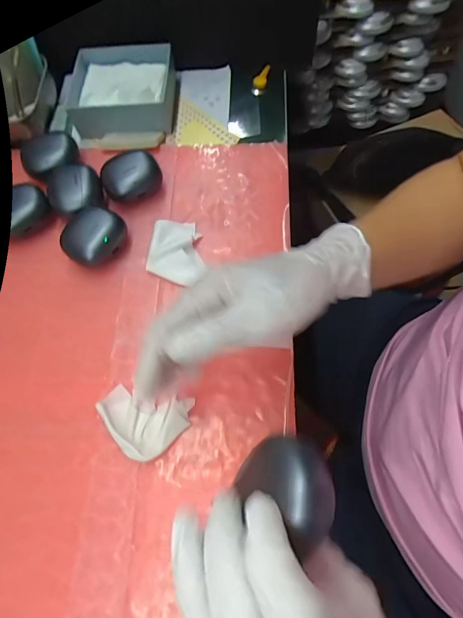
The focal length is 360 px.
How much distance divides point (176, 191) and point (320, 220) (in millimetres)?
365

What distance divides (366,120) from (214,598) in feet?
4.139

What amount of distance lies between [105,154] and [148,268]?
0.159 metres

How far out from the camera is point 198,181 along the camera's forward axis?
1.242 feet

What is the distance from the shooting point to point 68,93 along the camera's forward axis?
1.417 ft

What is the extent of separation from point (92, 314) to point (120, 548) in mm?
186

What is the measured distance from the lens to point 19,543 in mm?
259

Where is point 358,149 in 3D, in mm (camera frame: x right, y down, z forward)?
(218, -273, 623)

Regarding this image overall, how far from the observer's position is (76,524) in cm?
26.2

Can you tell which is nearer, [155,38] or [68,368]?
[68,368]

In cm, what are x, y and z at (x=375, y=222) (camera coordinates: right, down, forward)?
(11.7, -7.0, 29.7)

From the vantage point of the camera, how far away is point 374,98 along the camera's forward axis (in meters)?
1.072

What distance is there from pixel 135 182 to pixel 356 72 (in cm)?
95.3

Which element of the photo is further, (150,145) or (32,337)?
(150,145)

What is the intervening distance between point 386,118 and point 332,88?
207 millimetres

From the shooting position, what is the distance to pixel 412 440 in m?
0.303

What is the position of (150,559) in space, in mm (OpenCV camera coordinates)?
(-55, 172, 249)

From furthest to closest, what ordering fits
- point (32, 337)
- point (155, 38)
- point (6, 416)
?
point (155, 38) → point (32, 337) → point (6, 416)

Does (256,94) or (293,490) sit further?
(256,94)

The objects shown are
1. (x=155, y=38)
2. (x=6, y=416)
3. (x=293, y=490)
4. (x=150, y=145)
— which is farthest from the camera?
(x=155, y=38)

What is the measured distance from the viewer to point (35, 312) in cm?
33.1

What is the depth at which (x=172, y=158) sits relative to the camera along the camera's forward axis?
0.394 metres

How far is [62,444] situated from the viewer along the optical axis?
28.4 centimetres
